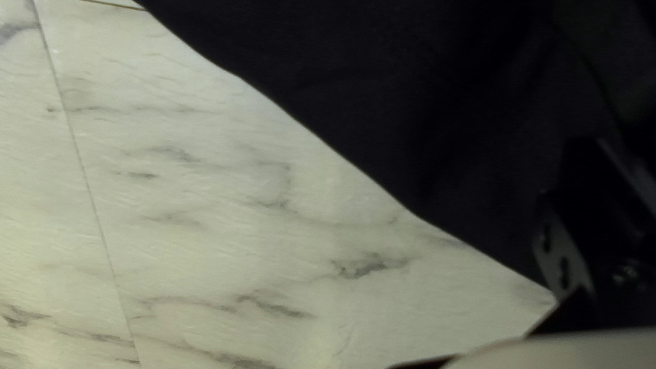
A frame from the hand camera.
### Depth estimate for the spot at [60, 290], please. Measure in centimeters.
approximately 34.1 cm

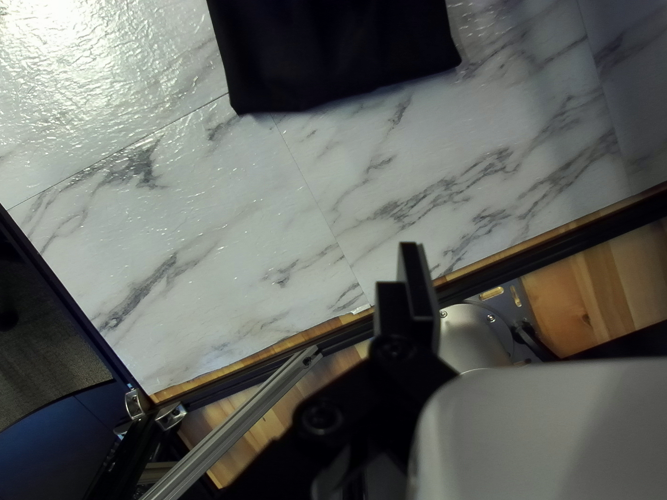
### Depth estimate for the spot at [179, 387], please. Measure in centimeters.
approximately 61.8 cm

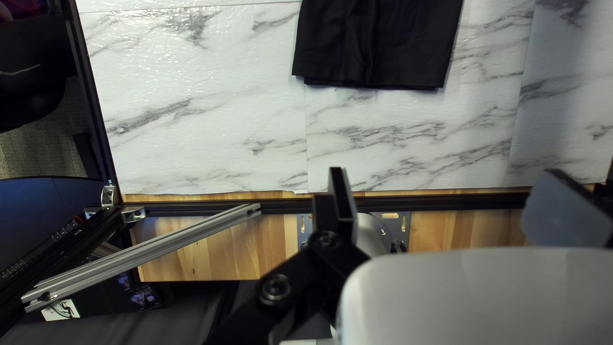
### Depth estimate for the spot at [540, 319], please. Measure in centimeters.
approximately 6.3 cm

